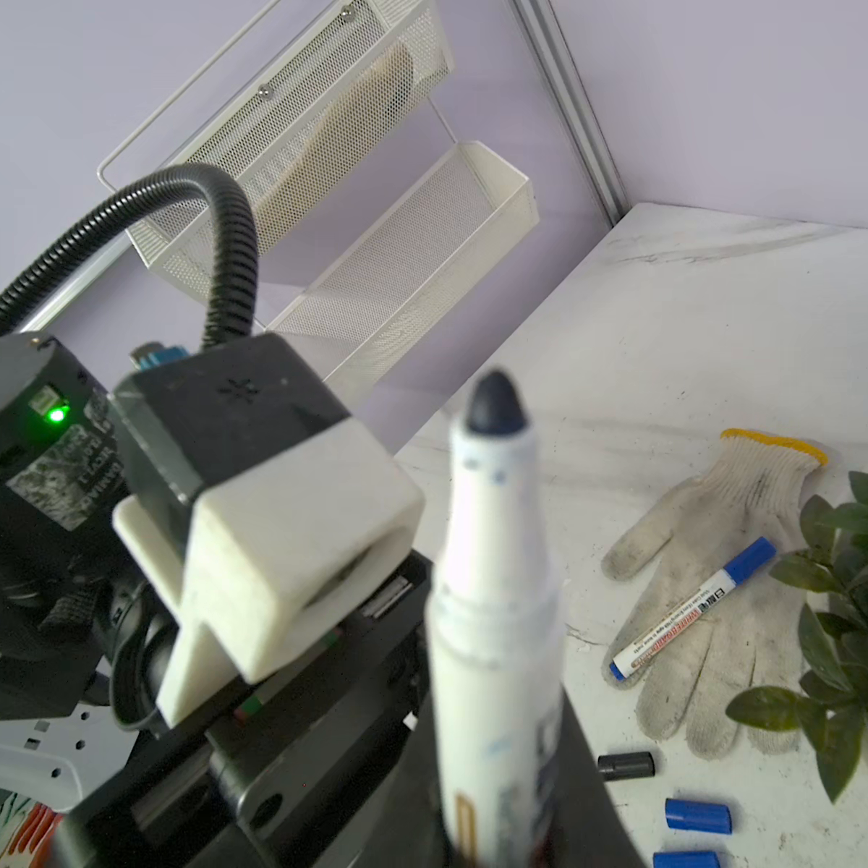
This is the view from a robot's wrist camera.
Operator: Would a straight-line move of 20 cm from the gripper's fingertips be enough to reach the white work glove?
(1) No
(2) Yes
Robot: (1) No
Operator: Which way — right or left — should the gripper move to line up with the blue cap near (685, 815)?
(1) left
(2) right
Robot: (2) right
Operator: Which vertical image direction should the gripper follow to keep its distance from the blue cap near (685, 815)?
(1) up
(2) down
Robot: (1) up
